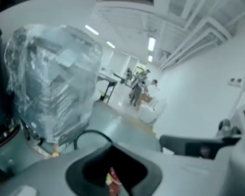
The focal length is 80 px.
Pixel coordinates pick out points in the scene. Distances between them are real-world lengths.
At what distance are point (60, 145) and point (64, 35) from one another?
2.762ft

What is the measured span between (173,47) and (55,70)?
3.698 m

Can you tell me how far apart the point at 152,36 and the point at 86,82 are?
311.2cm

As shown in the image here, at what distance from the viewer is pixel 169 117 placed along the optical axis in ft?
5.943

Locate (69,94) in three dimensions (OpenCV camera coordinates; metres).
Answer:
(-0.330, -0.026, 0.434)

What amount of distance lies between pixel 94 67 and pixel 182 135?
147.0 centimetres

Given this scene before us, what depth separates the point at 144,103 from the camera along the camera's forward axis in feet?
10.446

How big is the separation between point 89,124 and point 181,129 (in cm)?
149.7

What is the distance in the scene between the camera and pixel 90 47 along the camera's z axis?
0.447 m

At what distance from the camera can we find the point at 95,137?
982 millimetres

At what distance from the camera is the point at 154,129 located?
2.174 metres

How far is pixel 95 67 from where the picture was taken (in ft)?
2.036

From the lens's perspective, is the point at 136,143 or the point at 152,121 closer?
the point at 136,143

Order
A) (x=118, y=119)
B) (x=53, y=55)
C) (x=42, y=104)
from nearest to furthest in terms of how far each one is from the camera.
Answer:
(x=53, y=55), (x=42, y=104), (x=118, y=119)

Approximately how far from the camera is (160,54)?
3.773 meters

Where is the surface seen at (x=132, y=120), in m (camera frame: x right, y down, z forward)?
(0.255, 0.568, 2.032)

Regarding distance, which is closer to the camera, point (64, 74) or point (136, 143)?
point (64, 74)

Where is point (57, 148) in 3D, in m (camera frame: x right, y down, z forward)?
(-0.585, 0.459, 0.509)

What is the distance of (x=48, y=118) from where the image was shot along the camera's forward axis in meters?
0.360

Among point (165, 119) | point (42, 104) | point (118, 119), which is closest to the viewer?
point (42, 104)

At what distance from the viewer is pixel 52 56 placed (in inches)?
10.40

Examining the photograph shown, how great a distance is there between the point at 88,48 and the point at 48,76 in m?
0.289

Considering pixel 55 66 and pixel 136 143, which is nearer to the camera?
pixel 55 66
